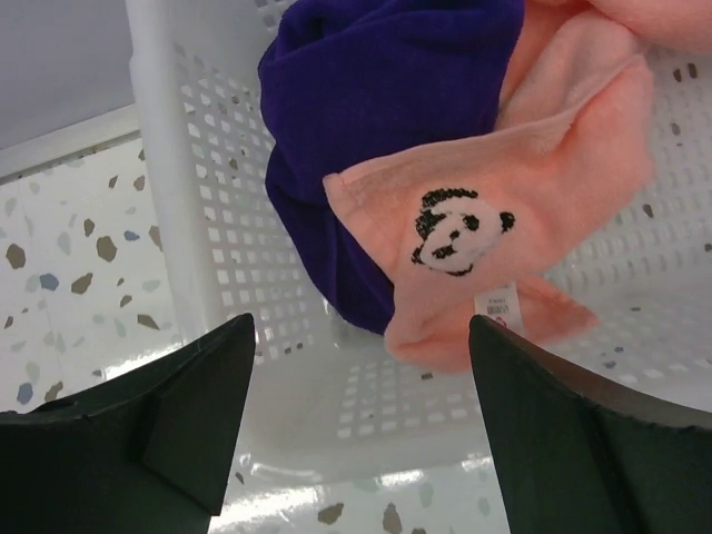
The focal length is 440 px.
The range from the camera to pixel 300,188 is 0.241 meters.
Out of pixel 99,28 and pixel 427,115, the one further from the camera is pixel 99,28.
The segment joining pixel 580,256 and pixel 99,28 has a length of 0.309 meters.
Depth-wise, of pixel 295,164 and pixel 580,256, the nearer is pixel 295,164.
Looking through the camera, pixel 404,223 is about 0.240 meters away.
Pixel 508,121 is at a depth of 0.230 meters.
